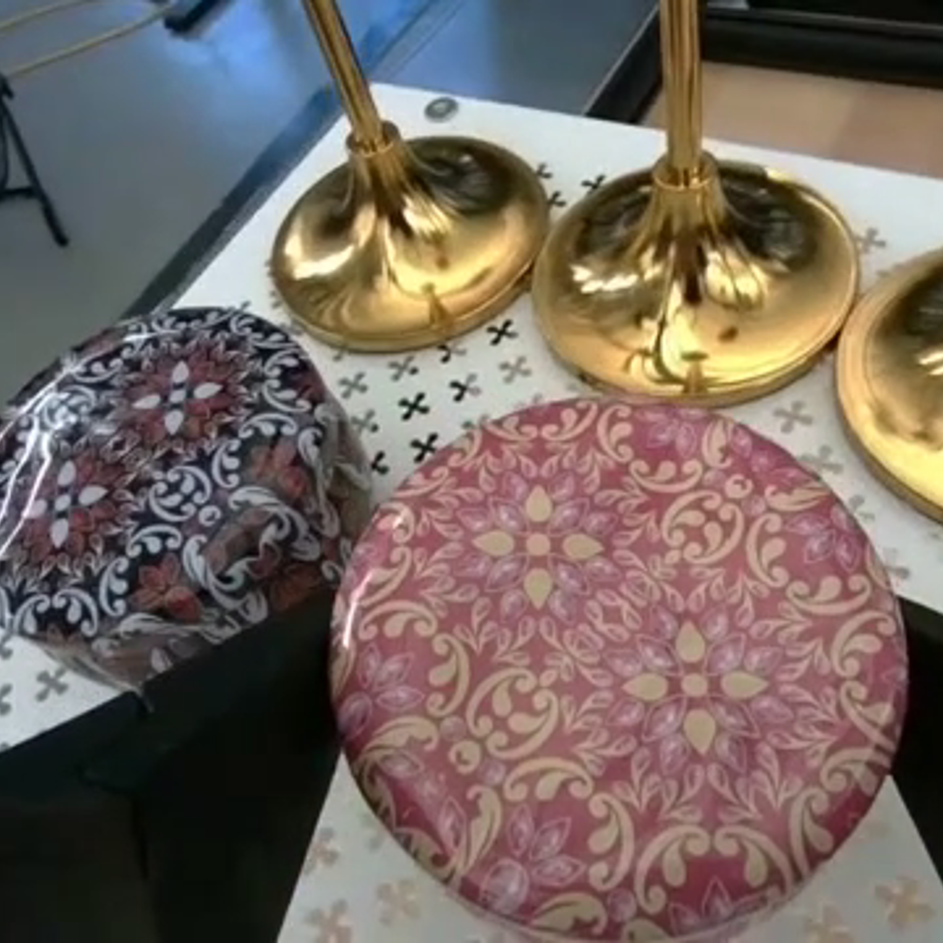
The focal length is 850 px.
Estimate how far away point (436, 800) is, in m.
0.075
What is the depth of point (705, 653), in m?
0.080
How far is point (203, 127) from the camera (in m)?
1.974
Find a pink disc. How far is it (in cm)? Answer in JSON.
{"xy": [616, 664], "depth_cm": 8.0}
